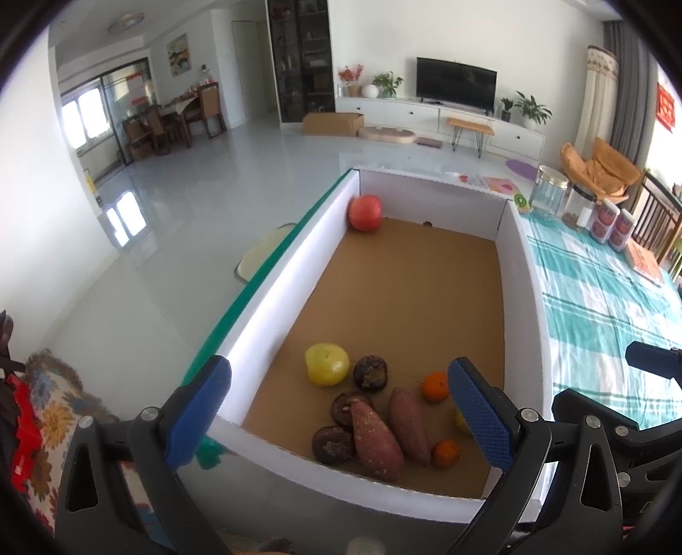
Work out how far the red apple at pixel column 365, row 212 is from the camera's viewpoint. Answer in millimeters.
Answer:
Approximately 442 mm.
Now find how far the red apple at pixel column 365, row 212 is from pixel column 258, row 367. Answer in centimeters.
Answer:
Approximately 30.5 cm.
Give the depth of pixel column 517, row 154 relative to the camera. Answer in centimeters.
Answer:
Approximately 206.4 cm.
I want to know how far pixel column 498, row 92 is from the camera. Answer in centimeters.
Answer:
Approximately 180.2 cm.
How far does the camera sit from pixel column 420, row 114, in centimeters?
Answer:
Approximately 227.4 cm.
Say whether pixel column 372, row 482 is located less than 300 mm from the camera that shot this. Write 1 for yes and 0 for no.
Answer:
1
